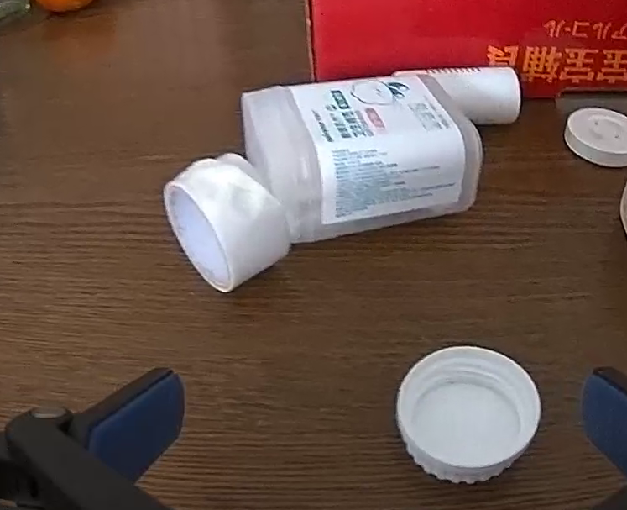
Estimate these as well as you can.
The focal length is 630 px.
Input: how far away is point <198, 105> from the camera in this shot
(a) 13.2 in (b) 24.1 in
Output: a
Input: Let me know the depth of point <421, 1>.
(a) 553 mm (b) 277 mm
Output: b
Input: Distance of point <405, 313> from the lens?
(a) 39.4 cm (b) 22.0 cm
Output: b
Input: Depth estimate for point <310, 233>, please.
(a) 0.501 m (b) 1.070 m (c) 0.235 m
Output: c
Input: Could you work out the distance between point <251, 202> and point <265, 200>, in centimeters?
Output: 0.5 cm
